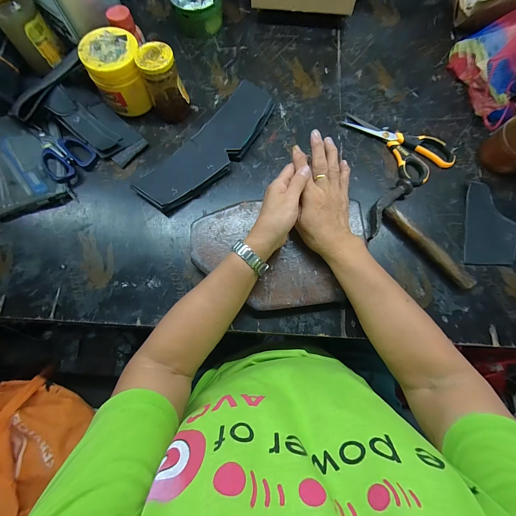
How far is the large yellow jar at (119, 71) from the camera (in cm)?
44.3
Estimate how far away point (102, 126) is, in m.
0.440
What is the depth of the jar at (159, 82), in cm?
43.9
